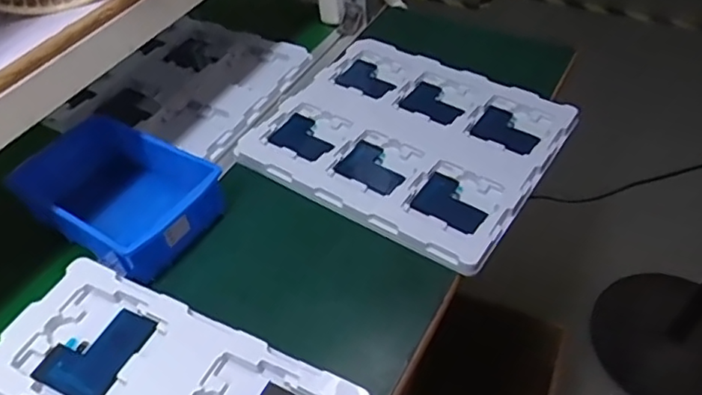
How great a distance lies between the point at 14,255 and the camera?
0.62m

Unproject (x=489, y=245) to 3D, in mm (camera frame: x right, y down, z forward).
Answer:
(137, 47, 592)

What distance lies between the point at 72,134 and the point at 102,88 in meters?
0.16

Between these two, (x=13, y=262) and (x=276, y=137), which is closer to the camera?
(x=13, y=262)

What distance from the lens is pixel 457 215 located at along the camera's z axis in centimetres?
62.6

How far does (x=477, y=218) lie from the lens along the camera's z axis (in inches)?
24.43

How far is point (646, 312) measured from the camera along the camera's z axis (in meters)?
1.21

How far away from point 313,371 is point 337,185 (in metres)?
0.26

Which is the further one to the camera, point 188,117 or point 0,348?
point 188,117

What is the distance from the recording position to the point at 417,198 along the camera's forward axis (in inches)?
25.23

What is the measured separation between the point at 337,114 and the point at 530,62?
354 millimetres

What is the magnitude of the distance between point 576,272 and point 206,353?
1044mm

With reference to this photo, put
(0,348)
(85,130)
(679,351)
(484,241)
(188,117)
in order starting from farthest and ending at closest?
(679,351), (188,117), (85,130), (484,241), (0,348)

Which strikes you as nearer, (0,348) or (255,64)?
(0,348)

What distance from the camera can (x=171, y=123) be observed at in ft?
2.50

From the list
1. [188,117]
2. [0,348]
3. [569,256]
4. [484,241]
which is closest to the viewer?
[0,348]

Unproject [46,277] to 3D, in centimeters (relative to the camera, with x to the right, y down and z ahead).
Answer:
(-31.9, 8.4, 62.8)

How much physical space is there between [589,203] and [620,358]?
0.32 meters

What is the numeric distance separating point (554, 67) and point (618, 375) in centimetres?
65.1

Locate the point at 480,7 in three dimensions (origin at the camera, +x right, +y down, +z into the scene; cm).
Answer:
(47.8, -69.9, 220.4)

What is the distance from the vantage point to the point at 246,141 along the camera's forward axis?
2.317 ft

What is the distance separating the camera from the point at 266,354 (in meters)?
0.45

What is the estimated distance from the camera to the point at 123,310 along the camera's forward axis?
0.48 metres
